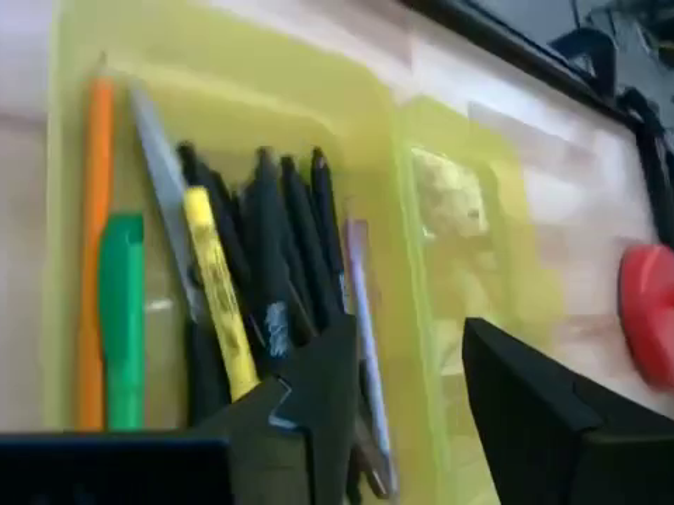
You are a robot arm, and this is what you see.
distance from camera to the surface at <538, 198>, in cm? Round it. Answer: 32 centimetres
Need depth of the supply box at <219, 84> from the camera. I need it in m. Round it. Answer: 0.20 metres
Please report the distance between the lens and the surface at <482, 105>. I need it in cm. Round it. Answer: 31 centimetres
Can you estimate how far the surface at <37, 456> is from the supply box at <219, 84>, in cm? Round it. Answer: 19 centimetres
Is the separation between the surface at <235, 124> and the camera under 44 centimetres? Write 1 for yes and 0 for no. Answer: 1
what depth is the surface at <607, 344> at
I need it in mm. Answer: 349 millimetres
